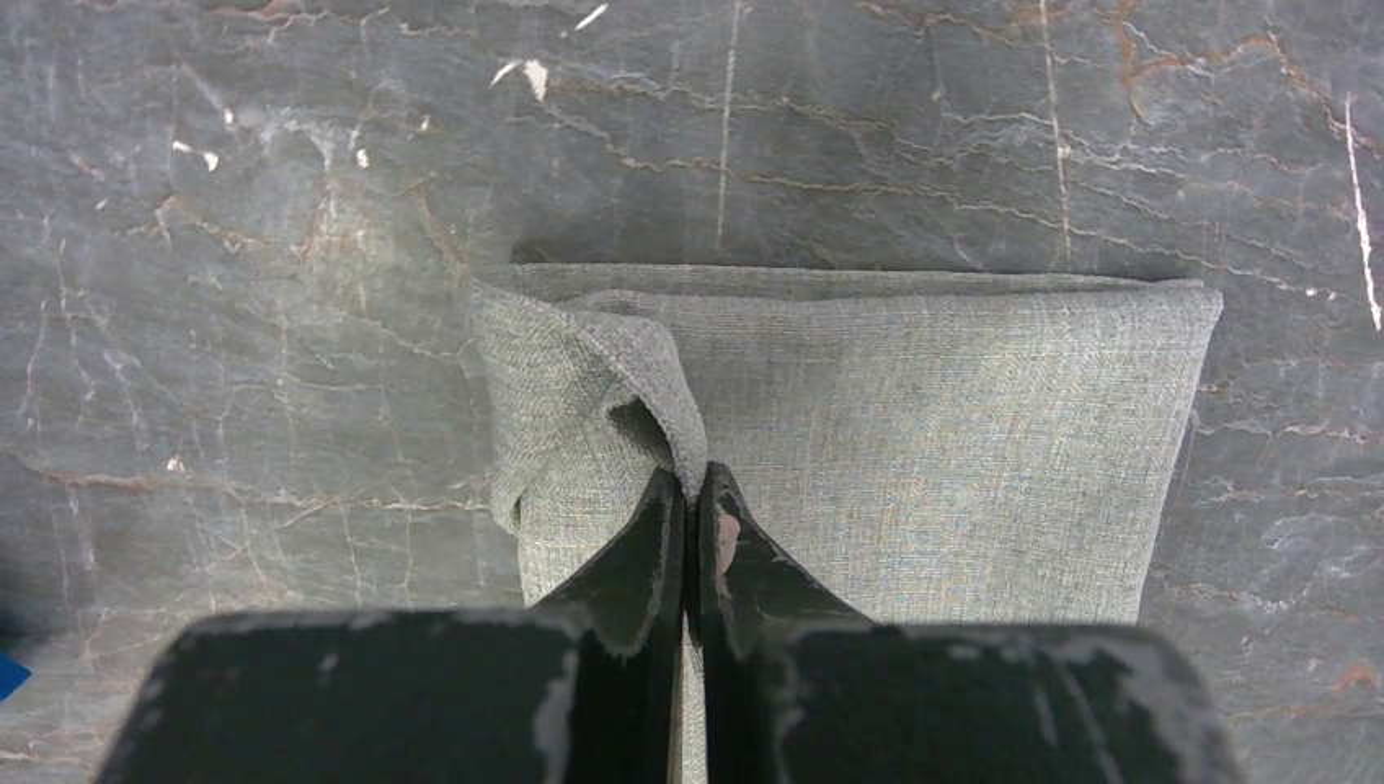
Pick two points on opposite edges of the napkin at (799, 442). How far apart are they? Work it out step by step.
Physical size ~ 19.0 cm
Endpoints: (493, 435), (1177, 452)
Size in pixels = sqrt((1177 - 493)**2 + (452 - 435)**2) = 684 px
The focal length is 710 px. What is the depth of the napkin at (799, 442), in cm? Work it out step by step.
Distance from the camera = focal length * physical size / size in pixels = 710 * 19.0 / 684 = 19.7 cm
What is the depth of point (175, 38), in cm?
14.3
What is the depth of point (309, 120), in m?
0.151
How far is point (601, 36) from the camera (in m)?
0.153
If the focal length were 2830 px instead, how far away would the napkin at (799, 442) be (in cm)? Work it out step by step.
Distance from the camera = focal length * physical size / size in pixels = 2830 * 19.0 / 684 = 78.6 cm
